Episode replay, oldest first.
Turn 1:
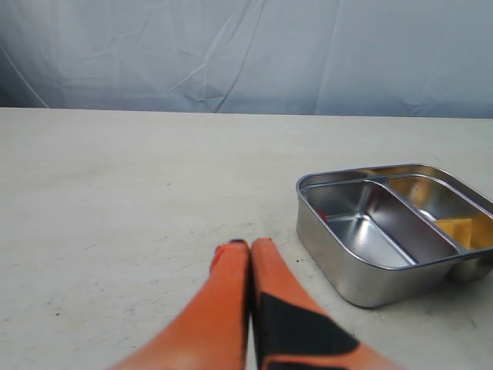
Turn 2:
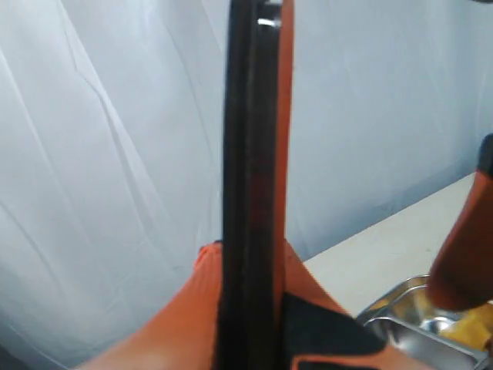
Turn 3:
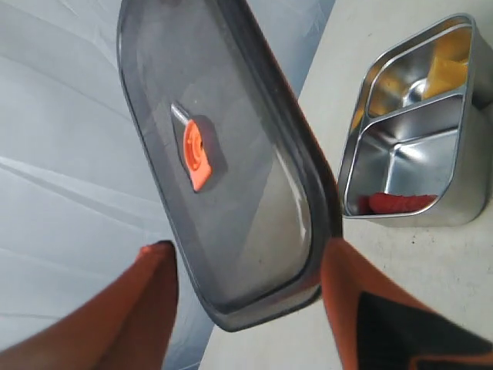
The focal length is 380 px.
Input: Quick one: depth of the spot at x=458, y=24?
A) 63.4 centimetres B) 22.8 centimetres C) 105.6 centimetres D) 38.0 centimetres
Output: D)
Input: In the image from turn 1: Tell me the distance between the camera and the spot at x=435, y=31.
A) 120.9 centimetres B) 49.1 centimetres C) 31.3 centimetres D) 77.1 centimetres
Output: D)
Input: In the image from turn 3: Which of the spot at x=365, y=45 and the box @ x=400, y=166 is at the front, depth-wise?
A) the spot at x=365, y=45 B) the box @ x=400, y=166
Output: B)
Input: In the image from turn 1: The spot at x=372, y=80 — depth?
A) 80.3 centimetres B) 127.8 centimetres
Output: A)
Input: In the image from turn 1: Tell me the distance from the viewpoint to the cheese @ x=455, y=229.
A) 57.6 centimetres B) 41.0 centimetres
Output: B)
